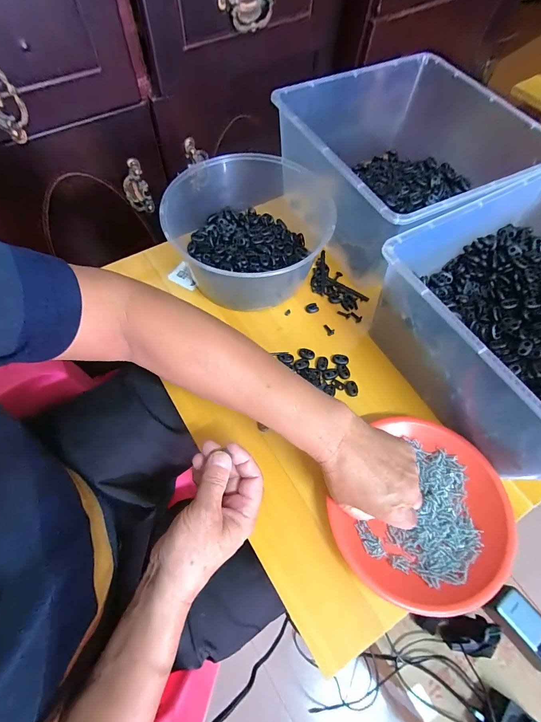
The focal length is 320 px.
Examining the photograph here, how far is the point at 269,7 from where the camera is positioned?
1.555 ft

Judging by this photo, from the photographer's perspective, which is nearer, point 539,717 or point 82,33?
point 82,33

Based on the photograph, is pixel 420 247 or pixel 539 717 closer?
pixel 420 247

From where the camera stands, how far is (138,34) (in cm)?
44.9

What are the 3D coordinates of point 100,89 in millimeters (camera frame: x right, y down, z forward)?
(-219, -340, 442)

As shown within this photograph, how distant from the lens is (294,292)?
50.0cm

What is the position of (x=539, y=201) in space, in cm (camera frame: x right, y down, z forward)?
(35.1, -20.2, 45.9)

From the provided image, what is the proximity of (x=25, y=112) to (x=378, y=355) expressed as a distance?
536 mm

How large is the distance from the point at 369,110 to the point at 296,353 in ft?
1.476

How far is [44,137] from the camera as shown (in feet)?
1.465

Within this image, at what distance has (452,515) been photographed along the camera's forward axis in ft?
1.130

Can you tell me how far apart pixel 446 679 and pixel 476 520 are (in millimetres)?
362

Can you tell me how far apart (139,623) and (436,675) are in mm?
540

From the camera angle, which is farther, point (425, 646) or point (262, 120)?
point (262, 120)

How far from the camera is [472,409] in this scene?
1.192 ft

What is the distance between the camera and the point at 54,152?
47.4 cm

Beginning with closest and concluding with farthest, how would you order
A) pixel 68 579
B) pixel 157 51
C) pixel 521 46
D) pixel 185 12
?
pixel 68 579
pixel 185 12
pixel 157 51
pixel 521 46

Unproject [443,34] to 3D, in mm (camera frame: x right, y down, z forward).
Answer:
(313, -583, 663)

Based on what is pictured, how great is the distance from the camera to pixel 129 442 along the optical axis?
0.410 m

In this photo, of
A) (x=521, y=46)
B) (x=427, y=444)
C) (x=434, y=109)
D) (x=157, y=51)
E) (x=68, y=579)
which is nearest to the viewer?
(x=68, y=579)

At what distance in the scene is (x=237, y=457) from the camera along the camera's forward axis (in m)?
0.307

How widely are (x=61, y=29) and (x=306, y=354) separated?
0.458m

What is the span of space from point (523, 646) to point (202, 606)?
21.09 inches
